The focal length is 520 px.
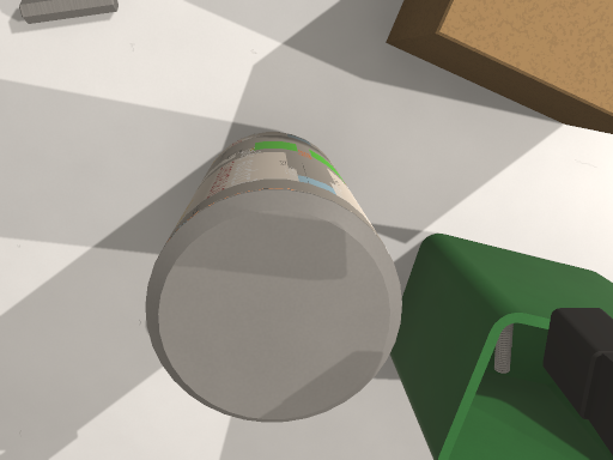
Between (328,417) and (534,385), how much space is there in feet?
0.368

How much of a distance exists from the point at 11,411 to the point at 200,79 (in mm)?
197

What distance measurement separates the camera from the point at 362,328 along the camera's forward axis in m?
0.133

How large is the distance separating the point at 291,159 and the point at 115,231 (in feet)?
0.389

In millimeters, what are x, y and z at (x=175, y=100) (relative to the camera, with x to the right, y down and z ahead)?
(-58, -57, 231)

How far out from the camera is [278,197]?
0.408 feet

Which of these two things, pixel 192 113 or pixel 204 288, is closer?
pixel 204 288

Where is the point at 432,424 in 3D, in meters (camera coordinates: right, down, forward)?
(0.049, 0.075, 0.201)

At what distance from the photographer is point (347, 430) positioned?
0.949 feet

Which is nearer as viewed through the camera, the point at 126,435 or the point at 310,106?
the point at 310,106

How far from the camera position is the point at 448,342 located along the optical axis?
20.5cm

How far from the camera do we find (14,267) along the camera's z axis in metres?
0.249

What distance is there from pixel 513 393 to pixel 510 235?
3.16 inches

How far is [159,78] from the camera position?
0.227 metres

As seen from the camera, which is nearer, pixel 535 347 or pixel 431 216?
pixel 431 216

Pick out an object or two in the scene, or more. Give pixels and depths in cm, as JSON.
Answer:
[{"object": "bin", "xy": [462, 338], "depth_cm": 19.4}, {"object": "box", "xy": [521, 52], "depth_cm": 16.2}, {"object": "can", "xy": [273, 286], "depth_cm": 12.8}]

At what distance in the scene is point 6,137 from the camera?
230 millimetres

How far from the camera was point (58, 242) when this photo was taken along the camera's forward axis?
0.246m
